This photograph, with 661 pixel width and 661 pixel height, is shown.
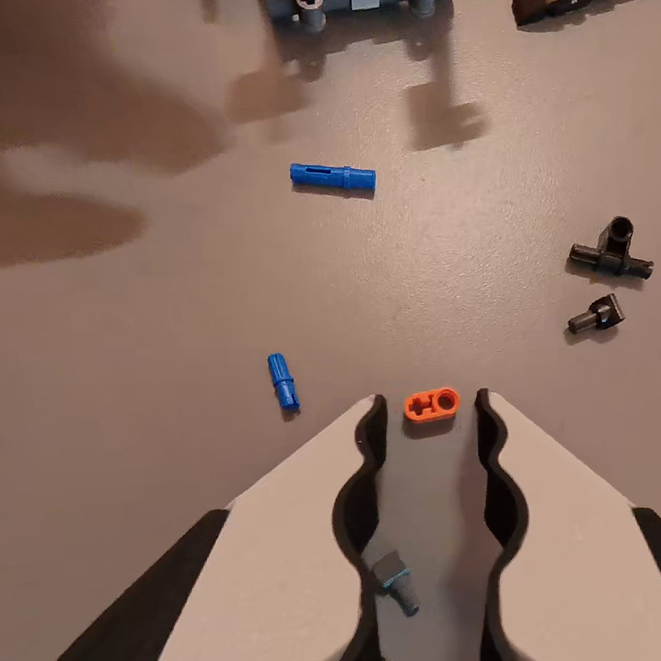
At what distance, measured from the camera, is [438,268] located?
0.17 meters

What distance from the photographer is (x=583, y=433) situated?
0.476ft

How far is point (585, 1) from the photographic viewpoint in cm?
17.9

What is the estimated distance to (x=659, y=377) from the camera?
0.15 meters

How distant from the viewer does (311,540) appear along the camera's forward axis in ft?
0.27

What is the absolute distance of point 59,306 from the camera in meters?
0.17

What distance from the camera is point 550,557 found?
7.3 centimetres

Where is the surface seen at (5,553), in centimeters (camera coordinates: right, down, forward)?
(-8.5, 6.2, 15.6)

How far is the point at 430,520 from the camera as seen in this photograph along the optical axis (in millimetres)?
144

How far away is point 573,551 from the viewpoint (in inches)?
2.90

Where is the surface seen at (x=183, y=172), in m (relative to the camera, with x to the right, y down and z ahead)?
(-0.038, -0.041, 0.183)

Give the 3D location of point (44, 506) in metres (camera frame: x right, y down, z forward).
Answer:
(-0.075, 0.050, 0.159)
